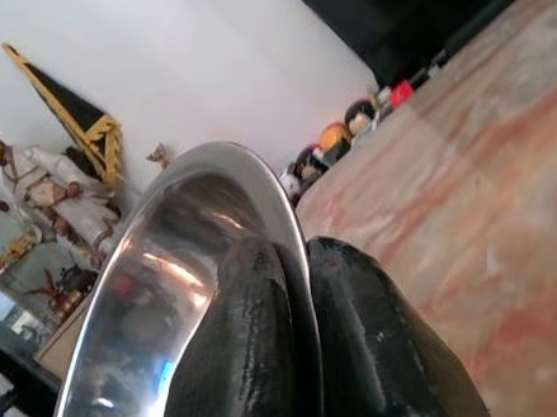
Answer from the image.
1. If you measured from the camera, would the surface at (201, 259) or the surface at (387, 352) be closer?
the surface at (387, 352)
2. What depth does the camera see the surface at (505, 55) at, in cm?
58.2 centimeters
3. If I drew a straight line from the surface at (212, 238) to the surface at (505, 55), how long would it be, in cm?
51.9 centimeters
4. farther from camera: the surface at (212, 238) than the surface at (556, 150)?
no
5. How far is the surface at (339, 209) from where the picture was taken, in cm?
66.1 centimeters
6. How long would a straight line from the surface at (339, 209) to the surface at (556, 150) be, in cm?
32.9 centimeters
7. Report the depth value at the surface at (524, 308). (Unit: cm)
26.4 centimeters
